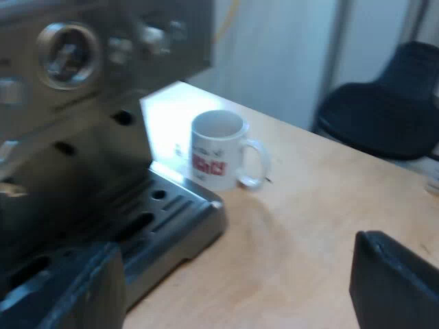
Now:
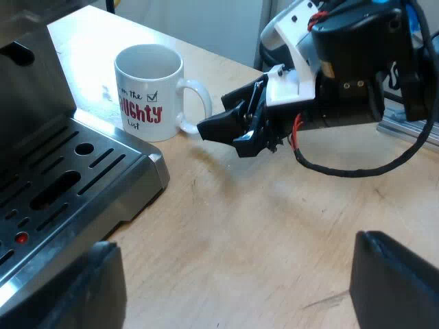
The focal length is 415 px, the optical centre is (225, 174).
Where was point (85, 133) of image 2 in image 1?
[160, 181]
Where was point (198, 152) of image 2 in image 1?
[254, 202]
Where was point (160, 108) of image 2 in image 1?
[222, 163]
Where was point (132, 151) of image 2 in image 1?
[197, 198]
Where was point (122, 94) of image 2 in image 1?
[192, 150]
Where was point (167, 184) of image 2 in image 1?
[226, 229]
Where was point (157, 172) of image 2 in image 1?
[217, 217]
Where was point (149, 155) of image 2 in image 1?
[212, 202]
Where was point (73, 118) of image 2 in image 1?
[150, 169]
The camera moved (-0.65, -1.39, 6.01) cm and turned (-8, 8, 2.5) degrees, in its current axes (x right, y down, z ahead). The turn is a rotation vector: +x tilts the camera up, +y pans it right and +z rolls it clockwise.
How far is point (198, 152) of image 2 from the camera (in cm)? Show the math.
Same point in image 1: (254, 202)
Lens distortion: small
With the camera's turn undone = (254, 202) rotated by (8, -8, -2.5) degrees = (196, 144)
Disparity in y = 144 - 152 = -8 px, too small to triangulate
Depth ≈ 52.6 cm
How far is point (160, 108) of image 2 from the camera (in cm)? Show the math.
Same point in image 1: (222, 163)
Lens distortion: small
With the camera's turn undone = (222, 163) rotated by (8, -8, -2.5) degrees = (161, 105)
Disparity in y = 105 - 108 = -3 px, too small to triangulate
Depth ≈ 49.4 cm
